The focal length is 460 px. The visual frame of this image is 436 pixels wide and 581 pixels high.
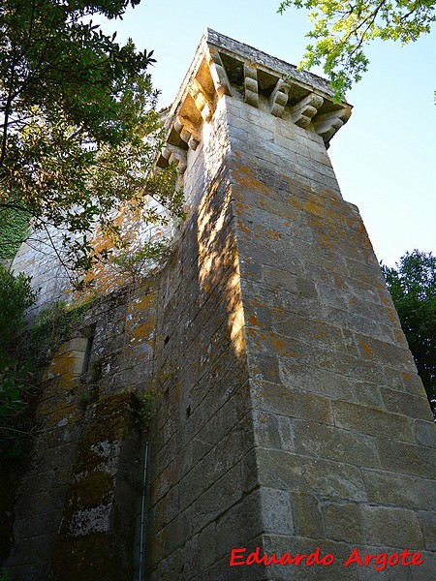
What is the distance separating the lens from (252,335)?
332 centimetres

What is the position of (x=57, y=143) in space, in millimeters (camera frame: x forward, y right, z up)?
(5039, -1756, 1608)

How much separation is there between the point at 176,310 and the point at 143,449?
5.07 ft

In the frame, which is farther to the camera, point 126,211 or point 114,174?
point 126,211

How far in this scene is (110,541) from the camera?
12.8 ft

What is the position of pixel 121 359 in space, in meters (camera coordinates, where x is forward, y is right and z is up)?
(6.00, -1.26, -0.90)

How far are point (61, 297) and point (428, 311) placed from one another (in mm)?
7588

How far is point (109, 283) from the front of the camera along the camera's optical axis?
7.54 metres

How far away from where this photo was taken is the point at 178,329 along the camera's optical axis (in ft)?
16.3

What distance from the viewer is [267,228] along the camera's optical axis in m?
4.28

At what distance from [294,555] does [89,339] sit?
4976 mm

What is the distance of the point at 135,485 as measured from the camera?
452 cm

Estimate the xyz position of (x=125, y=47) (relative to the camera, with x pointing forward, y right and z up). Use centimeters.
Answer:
(446, -90, 236)

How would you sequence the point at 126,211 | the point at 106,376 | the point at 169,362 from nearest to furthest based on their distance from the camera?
the point at 169,362 → the point at 106,376 → the point at 126,211

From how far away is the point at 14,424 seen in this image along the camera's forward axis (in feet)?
19.6

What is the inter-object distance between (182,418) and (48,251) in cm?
722

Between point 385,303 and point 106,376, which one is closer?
point 385,303

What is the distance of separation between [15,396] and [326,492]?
2511 mm

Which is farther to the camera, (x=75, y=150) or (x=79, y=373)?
(x=79, y=373)

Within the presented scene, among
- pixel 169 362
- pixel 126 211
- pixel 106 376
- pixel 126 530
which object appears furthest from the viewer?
pixel 126 211

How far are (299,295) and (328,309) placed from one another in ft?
0.94

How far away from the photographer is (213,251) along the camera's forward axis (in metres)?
4.45

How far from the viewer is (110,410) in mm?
4980
